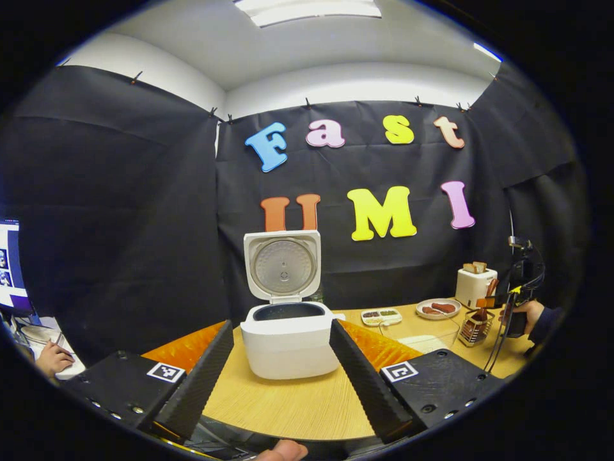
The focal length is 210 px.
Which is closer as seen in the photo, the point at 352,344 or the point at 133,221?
the point at 352,344

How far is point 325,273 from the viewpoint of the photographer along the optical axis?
3.246ft

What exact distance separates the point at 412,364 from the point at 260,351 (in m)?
0.342

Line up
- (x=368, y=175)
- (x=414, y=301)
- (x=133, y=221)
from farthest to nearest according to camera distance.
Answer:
(x=368, y=175) > (x=414, y=301) > (x=133, y=221)

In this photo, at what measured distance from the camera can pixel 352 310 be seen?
848mm

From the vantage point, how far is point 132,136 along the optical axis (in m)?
0.547

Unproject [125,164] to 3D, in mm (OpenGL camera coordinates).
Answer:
(-740, 320, -547)

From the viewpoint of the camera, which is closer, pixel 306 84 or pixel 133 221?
pixel 133 221

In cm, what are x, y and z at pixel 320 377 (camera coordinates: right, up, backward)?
(4.1, -38.2, -35.3)

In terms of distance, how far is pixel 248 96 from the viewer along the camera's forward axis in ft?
5.607

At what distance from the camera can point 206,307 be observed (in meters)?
0.887

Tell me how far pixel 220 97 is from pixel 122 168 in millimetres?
1920

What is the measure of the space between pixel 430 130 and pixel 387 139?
13.46 inches

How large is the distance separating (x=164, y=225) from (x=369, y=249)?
984 mm

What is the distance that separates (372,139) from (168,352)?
1.259 meters

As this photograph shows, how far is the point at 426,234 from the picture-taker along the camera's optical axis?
92.5 cm

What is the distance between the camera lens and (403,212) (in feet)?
3.182

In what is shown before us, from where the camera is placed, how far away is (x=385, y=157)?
3.332 feet

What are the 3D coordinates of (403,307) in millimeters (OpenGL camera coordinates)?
(442, -386, -789)

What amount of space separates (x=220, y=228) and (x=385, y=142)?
1.104 m

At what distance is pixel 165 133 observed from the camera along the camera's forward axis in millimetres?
734

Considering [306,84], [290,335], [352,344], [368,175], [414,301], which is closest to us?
[352,344]
